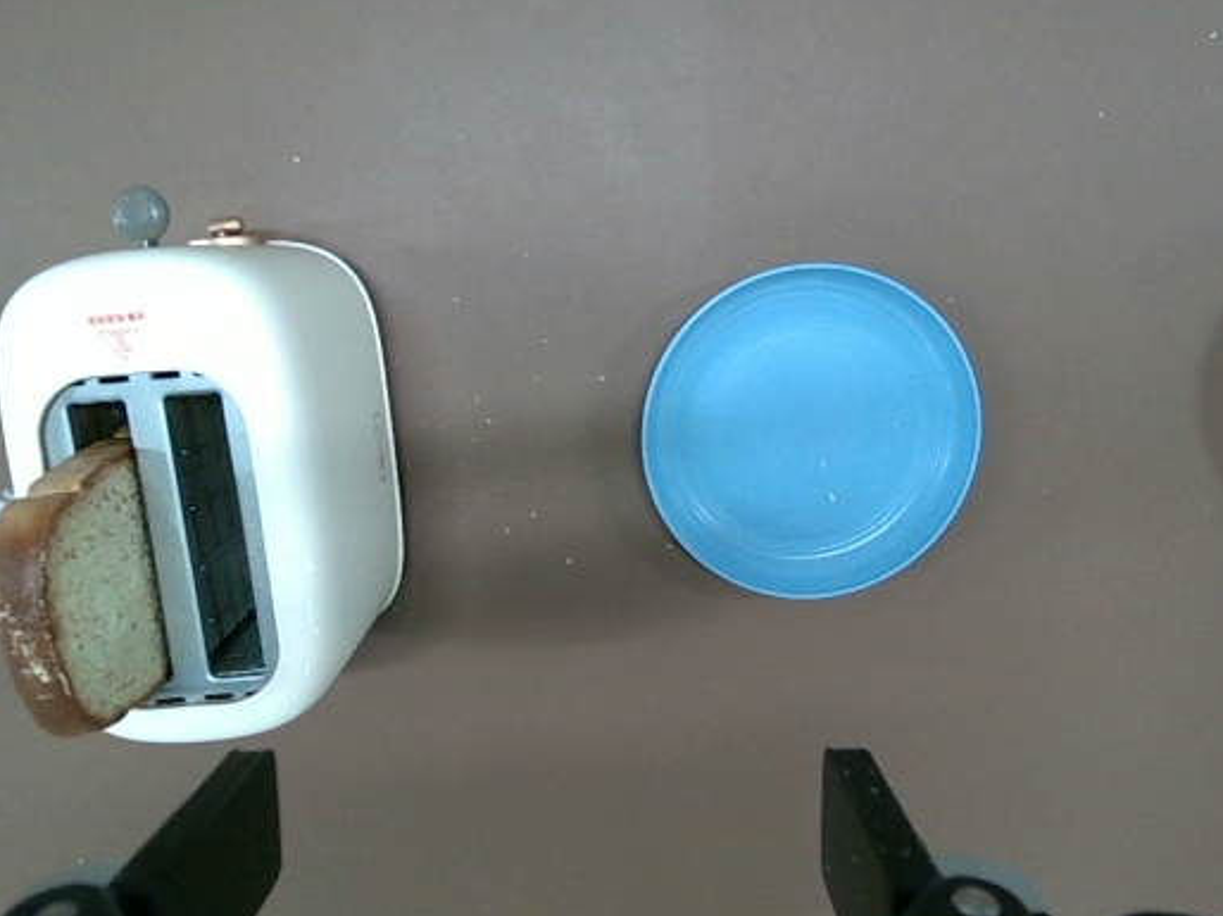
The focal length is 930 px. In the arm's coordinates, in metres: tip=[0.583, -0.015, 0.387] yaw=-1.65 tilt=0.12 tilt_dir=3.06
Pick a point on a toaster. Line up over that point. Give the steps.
Toaster: at (227, 348)
Spot straight below the gripper: (594, 390)
Gap right in the picture: about -0.150 m
Gap up in the picture: about 0.049 m
Picture right, in the arm's axes = (cos(yaw), sin(yaw)) = (cos(-1.65), sin(-1.65)) = (-0.079, -0.997)
Picture up, in the arm's axes = (-sin(yaw), cos(yaw)) = (0.997, -0.079)
Move = gap right * picture right + gap up * picture up = -0.150 * (-0.079, -0.997) + 0.049 * (0.997, -0.079) = (0.061, 0.146) m
New position = tip + move = (0.583, -0.015) + (0.061, 0.146) = (0.644, 0.131) m
Distance to move = sqrt(0.061^2 + 0.146^2) = 0.158 m
Lined up already (within 0.02 m)? 0.158 >= 0.02, so no
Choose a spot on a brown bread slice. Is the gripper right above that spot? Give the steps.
Brown bread slice: at (72, 569)
Spot straight below the gripper: (594, 390)
Gap right in the picture: about -0.195 m
Gap up in the picture: about -0.026 m
Picture right, in the arm's axes = (cos(yaw), sin(yaw)) = (cos(-1.65), sin(-1.65)) = (-0.079, -0.997)
Picture up, in the arm's axes = (-sin(yaw), cos(yaw)) = (0.997, -0.079)
Move = gap right * picture right + gap up * picture up = -0.195 * (-0.079, -0.997) + (-0.026) * (0.997, -0.079) = (-0.011, 0.196) m
New position = tip + move = (0.583, -0.015) + (-0.011, 0.196) = (0.572, 0.181) m
Distance to move = sqrt((-0.011)^2 + 0.196^2) = 0.196 m
Lined up (within 0.02 m)? 0.196 >= 0.02, so no
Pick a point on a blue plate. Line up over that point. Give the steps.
Blue plate: at (812, 403)
Spot straight below the gripper: (594, 390)
Gap right in the picture: about 0.129 m
Gap up in the picture: about -0.010 m
Picture right, in the arm's axes = (cos(yaw), sin(yaw)) = (cos(-1.65), sin(-1.65)) = (-0.079, -0.997)
Picture up, in the arm's axes = (-sin(yaw), cos(yaw)) = (0.997, -0.079)
Move = gap right * picture right + gap up * picture up = 0.129 * (-0.079, -0.997) + (-0.010) * (0.997, -0.079) = (-0.020, -0.128) m
New position = tip + move = (0.583, -0.015) + (-0.020, -0.128) = (0.563, -0.143) m
Distance to move = sqrt((-0.020)^2 + (-0.128)^2) = 0.130 m
Lined up already (within 0.02 m)? 0.130 >= 0.02, so no
